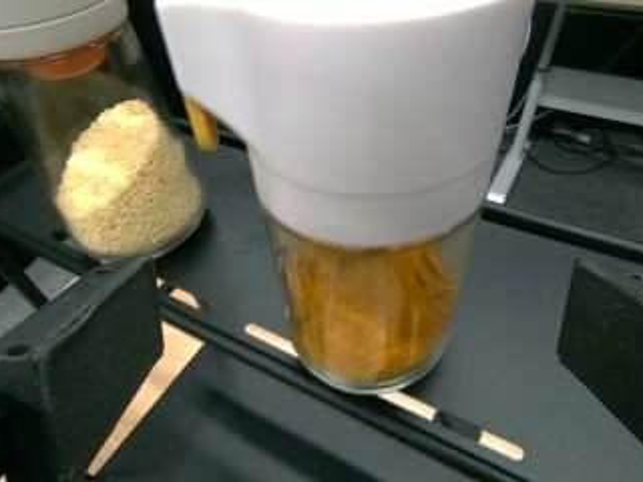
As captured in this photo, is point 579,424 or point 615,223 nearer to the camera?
point 579,424

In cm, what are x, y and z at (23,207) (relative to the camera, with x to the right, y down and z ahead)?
(-17.1, -1.9, 24.8)

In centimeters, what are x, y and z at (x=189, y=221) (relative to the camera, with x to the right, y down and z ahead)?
(-6.3, -0.9, 21.1)

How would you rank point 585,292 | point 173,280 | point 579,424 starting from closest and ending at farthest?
point 585,292 → point 579,424 → point 173,280

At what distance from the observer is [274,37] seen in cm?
7.6

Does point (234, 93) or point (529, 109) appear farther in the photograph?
point (529, 109)

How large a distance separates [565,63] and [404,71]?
203.7 centimetres

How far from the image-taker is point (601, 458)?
0.14 meters

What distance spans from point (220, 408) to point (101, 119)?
363 millimetres

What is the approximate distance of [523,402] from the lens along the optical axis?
151 millimetres

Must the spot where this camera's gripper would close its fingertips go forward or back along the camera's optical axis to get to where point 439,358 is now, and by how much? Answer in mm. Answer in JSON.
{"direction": "forward", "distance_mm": 53}

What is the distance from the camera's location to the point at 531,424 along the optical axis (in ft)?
0.48

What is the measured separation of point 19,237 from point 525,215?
0.838 feet

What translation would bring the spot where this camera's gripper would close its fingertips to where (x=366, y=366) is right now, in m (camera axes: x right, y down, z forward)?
(0.006, 0.033, 0.026)

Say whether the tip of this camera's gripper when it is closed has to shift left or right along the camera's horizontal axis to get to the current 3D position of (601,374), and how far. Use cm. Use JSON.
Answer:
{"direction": "right", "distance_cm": 4.4}

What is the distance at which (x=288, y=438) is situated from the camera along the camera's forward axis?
427mm

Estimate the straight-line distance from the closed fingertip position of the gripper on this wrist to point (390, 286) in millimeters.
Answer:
11

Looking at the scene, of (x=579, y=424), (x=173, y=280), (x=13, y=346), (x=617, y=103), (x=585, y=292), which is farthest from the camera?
(x=617, y=103)

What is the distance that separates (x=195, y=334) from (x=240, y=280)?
0.03 m

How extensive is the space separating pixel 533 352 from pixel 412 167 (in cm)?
11.3

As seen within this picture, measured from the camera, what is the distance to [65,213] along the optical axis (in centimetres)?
19.1

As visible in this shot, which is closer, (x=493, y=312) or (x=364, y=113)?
(x=364, y=113)

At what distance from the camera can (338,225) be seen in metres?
0.10

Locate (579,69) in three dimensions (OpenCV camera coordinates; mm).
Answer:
(1023, -681, 1719)

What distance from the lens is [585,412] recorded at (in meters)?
0.15

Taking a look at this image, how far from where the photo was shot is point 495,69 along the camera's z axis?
8.3 cm

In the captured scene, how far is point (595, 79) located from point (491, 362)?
1772mm
